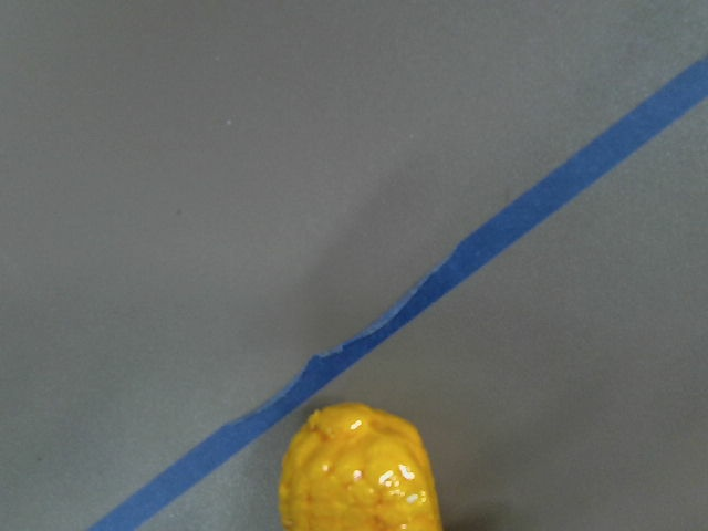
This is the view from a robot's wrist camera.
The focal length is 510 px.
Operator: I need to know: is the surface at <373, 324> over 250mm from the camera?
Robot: no
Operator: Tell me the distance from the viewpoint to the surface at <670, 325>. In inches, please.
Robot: 6
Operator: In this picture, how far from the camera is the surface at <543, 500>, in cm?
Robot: 16
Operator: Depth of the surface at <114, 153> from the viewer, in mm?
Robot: 164
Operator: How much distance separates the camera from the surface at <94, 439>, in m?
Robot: 0.18
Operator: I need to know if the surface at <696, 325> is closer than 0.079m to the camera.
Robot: no
